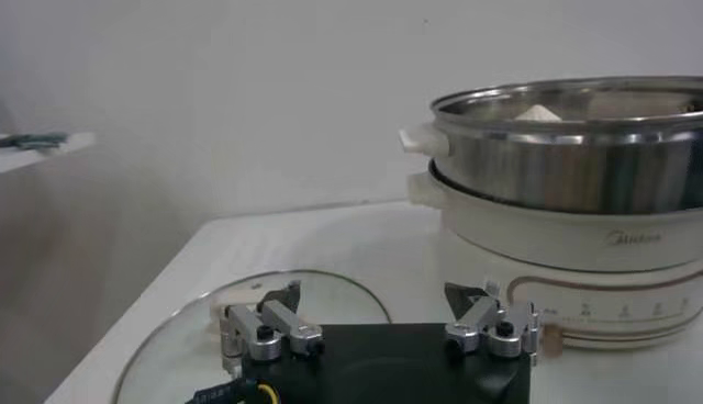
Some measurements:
distance from camera to the surface at 375,270 = 51.6 centimeters
camera-to-surface at 447,128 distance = 35.6 centimeters
the surface at 610,384 camera distance = 30.7 centimeters
the surface at 492,103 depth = 48.6 centimeters
